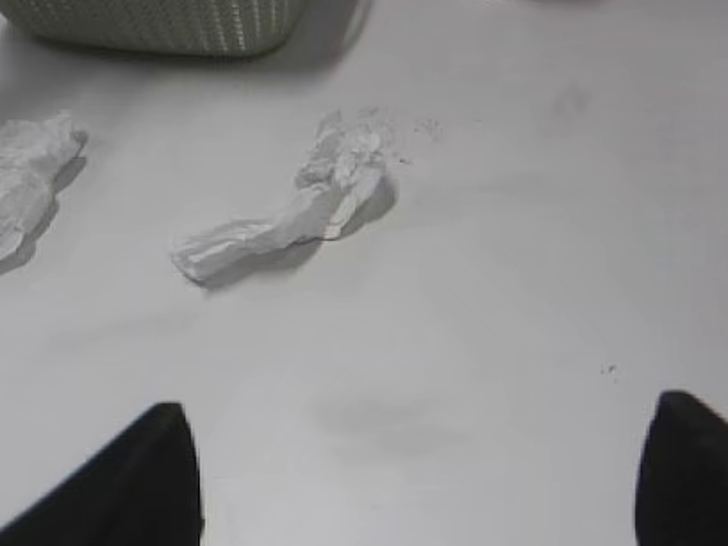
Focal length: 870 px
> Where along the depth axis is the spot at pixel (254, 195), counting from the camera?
45.6 centimetres
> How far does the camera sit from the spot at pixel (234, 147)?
48.1 centimetres
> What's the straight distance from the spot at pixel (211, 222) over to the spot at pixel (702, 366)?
24.4 centimetres
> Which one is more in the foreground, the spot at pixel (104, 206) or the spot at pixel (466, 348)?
The spot at pixel (466, 348)
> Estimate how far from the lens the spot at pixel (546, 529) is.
33.0 centimetres
